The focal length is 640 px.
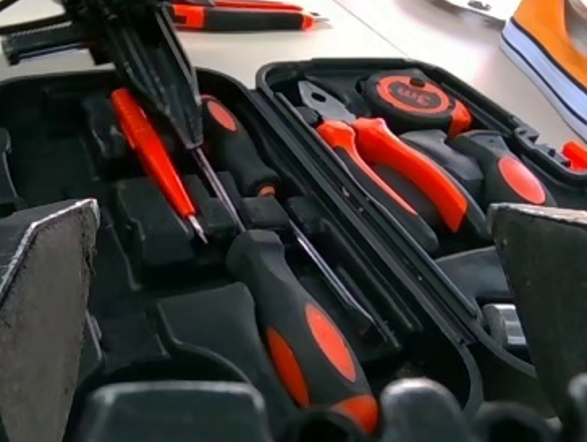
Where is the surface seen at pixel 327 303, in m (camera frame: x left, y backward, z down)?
(-0.012, -0.246, 0.031)

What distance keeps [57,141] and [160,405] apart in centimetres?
28.0

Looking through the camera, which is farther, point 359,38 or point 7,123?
point 359,38

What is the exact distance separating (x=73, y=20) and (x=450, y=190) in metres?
0.202

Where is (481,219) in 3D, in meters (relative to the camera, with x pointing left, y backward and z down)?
(-0.085, -0.298, -0.001)

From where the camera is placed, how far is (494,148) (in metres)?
0.350

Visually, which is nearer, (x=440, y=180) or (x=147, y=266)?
(x=147, y=266)

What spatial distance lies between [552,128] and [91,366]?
37.0cm

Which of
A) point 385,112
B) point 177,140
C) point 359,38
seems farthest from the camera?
point 359,38

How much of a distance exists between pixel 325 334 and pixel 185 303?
0.050 metres

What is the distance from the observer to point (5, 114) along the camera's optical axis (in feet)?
0.992

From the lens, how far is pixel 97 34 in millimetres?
306

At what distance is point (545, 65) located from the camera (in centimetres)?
49.9

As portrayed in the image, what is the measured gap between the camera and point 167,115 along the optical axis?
0.965 feet

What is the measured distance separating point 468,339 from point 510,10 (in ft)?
1.616

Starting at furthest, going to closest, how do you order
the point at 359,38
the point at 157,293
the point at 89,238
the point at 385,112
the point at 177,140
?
the point at 359,38 > the point at 385,112 > the point at 177,140 > the point at 157,293 > the point at 89,238

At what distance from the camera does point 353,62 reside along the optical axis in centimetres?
40.7

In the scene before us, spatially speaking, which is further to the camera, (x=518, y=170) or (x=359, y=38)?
(x=359, y=38)

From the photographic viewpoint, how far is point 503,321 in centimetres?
24.4

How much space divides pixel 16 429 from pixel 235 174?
0.771ft

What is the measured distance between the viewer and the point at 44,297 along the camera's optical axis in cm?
7.4

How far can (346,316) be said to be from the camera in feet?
0.802

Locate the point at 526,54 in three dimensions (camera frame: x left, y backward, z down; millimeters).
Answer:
(-186, -521, -134)
